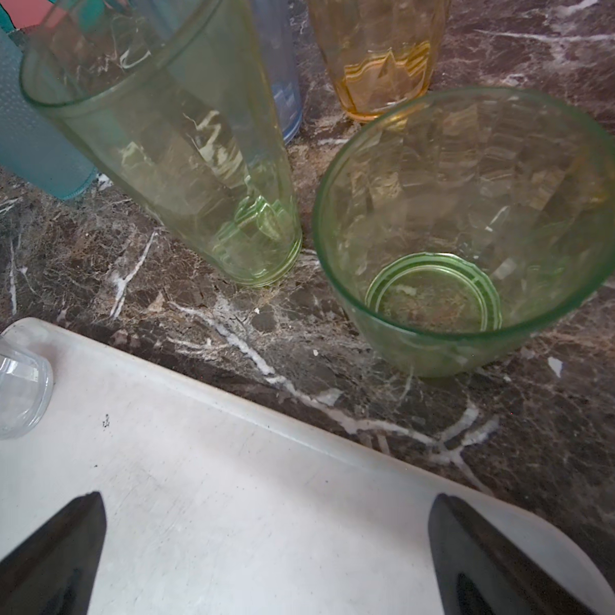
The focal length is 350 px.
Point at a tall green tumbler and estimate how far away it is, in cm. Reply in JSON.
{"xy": [143, 78], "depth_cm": 9.7}
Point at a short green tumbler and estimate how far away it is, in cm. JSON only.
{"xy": [474, 212], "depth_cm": 15.0}
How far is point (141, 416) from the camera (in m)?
0.218
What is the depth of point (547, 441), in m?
0.148
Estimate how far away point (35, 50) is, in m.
0.127
